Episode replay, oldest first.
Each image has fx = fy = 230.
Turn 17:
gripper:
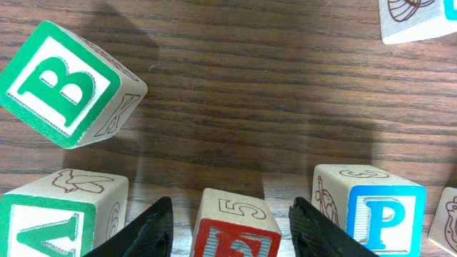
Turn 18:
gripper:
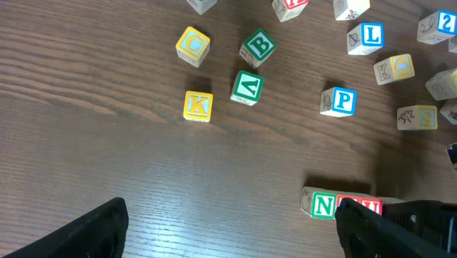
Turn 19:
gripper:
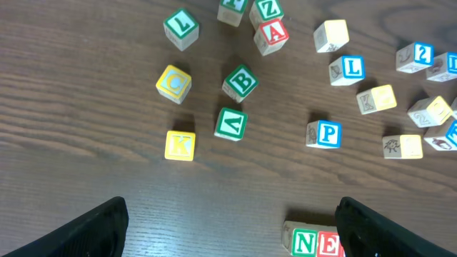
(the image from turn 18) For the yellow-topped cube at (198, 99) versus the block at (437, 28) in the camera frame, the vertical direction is down.
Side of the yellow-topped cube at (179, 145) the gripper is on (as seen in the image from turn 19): right
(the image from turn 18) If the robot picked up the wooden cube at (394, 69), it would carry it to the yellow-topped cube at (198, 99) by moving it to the left in the frame.
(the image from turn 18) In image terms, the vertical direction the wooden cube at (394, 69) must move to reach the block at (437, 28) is up.
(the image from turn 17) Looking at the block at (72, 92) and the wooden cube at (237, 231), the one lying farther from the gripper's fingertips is the block.
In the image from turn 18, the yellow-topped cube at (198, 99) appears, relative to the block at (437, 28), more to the left.
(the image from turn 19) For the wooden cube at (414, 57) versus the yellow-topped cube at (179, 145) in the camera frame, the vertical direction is up.
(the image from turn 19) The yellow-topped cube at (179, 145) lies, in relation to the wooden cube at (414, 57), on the left side of it in the image.
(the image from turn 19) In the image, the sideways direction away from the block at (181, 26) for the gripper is right.
